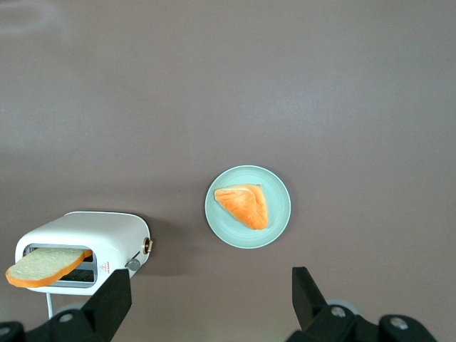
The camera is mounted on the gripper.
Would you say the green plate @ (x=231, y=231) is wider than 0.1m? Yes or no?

yes

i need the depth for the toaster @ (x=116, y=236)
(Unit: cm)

about 54.8cm

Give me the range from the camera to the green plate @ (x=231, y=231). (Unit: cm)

about 66.1cm

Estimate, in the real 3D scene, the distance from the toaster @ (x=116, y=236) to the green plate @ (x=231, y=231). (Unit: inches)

about 10.2in

